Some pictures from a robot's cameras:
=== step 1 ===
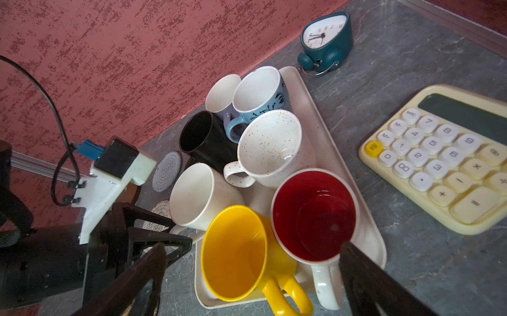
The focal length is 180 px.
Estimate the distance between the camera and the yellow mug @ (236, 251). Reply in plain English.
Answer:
238 millimetres or so.
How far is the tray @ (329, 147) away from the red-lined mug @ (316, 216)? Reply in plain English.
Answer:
approx 100 millimetres
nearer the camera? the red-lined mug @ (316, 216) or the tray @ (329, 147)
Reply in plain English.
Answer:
The red-lined mug sits closer.
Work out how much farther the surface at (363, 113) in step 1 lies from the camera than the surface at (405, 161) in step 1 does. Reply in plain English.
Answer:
Something like 75 millimetres.
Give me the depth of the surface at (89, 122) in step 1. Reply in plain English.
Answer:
I'd estimate 575 millimetres.
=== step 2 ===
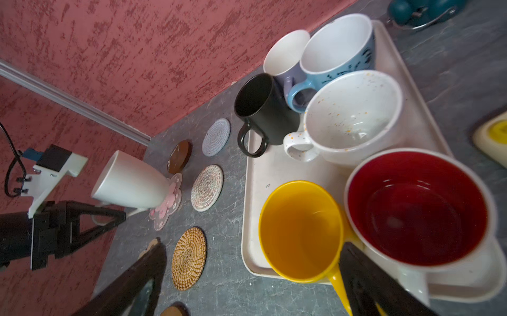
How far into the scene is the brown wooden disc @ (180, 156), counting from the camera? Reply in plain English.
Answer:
That's 560 millimetres.
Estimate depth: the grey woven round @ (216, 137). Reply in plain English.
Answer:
I'd estimate 482 millimetres.
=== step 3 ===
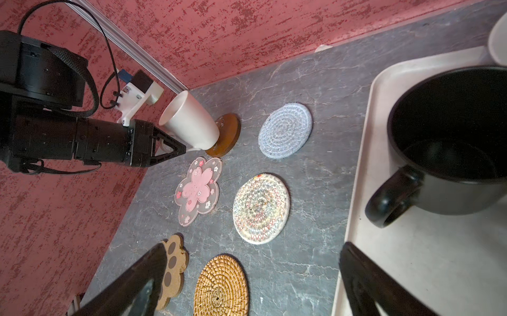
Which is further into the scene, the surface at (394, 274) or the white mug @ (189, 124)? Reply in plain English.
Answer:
The more distant is the white mug @ (189, 124).
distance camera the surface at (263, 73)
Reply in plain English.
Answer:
Depth: 450 millimetres.
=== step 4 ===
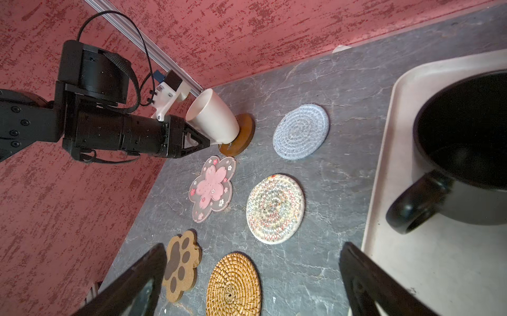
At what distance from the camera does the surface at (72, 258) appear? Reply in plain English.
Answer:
I'd estimate 532 millimetres.
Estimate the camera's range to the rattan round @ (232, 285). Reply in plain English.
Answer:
Depth: 275 millimetres.
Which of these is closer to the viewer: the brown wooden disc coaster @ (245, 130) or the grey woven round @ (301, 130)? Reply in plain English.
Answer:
The grey woven round is closer to the camera.
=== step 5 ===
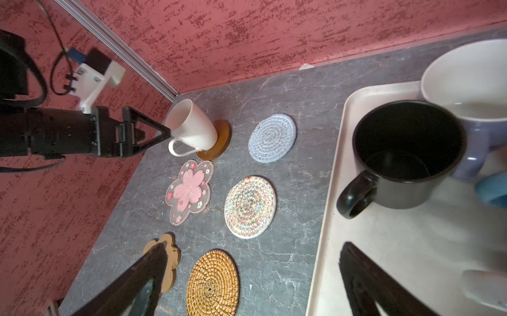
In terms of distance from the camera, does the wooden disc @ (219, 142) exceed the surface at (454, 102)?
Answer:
Yep.
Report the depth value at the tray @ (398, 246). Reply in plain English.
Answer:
203 millimetres, roughly.
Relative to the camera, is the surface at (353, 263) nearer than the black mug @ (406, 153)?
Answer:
Yep.
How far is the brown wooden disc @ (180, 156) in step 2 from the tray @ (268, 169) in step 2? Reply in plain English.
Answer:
Close to 341 millimetres.
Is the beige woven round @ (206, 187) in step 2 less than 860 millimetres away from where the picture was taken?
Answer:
Yep.
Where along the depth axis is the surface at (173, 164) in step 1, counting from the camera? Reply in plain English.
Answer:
Somewhere near 477 millimetres.
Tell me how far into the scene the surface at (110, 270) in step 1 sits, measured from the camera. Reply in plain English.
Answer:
164 millimetres.
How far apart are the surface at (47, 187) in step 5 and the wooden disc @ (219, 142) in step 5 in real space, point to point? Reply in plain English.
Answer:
The distance is about 509 millimetres.
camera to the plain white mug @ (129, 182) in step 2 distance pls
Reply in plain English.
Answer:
Roughly 295 millimetres.
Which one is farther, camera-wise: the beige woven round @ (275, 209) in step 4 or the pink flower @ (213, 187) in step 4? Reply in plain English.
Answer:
The pink flower is the more distant one.
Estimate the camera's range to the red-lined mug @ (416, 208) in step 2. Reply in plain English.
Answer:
Maybe 183 millimetres.
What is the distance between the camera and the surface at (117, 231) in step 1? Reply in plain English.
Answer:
Looks like 181 millimetres.
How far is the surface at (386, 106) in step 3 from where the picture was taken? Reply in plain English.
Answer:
238 millimetres.
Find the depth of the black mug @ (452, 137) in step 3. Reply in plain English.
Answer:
The depth is 176 millimetres.
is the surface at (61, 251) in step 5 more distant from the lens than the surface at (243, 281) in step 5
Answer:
Yep.
